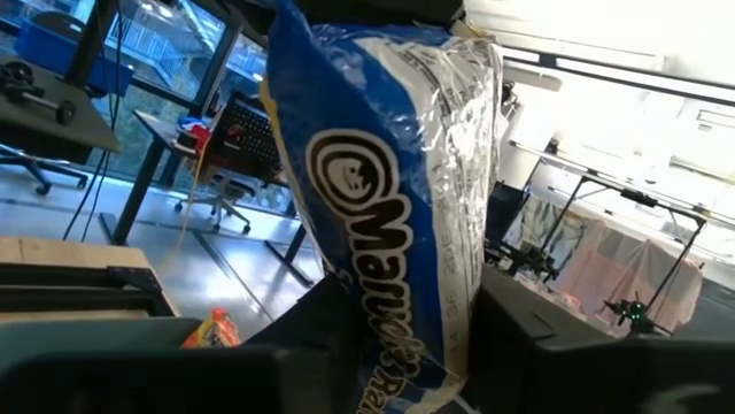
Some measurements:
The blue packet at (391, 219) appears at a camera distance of 6.5 cm.
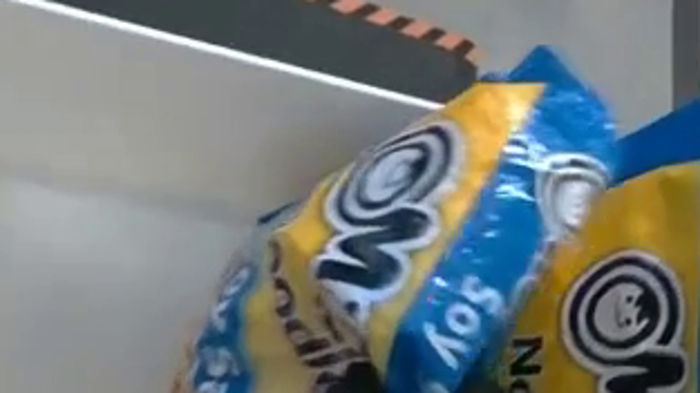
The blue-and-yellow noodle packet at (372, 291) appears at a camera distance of 9.9 cm.
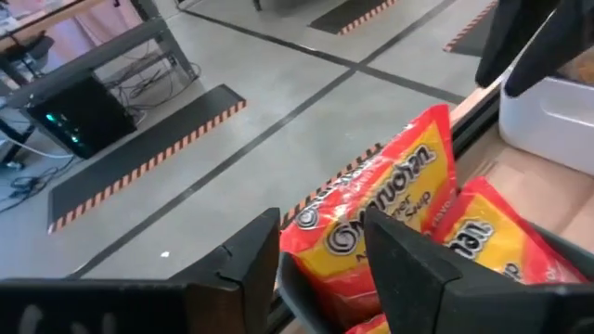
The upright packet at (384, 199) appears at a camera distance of 16.8 cm.
